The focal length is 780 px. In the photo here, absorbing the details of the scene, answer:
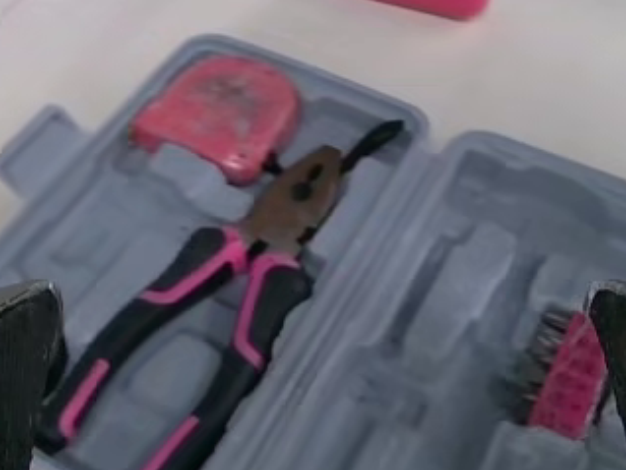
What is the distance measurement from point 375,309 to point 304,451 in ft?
0.183

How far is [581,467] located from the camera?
9.50 inches

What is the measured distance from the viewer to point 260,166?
0.316 metres

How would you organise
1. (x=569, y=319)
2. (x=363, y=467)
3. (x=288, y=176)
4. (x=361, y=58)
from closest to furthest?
(x=363, y=467)
(x=569, y=319)
(x=288, y=176)
(x=361, y=58)

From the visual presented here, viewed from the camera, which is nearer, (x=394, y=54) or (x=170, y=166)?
(x=170, y=166)

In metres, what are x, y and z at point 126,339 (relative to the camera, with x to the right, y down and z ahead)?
(-0.064, 0.036, 0.265)

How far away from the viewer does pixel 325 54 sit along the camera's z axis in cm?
37.9

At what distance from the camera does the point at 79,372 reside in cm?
25.5

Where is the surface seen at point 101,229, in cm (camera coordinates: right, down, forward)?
(-8.3, -0.2, 30.2)

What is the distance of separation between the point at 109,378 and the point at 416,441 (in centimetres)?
10.4

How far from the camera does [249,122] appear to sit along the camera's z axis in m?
0.320

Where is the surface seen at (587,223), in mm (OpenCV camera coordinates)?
(105, -4, 307)

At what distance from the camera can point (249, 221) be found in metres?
0.296

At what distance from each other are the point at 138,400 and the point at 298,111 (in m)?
0.141

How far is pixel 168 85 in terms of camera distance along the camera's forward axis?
0.336 m

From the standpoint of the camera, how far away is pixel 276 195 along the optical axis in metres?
0.304

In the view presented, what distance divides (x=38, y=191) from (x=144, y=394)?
94 mm

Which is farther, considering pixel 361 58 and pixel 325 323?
pixel 361 58

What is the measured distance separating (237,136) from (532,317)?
5.24 inches

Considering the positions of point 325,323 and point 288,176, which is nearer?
point 325,323

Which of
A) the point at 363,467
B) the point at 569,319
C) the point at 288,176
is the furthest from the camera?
the point at 288,176

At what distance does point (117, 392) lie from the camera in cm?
26.0

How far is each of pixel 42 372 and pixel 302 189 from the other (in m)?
0.218
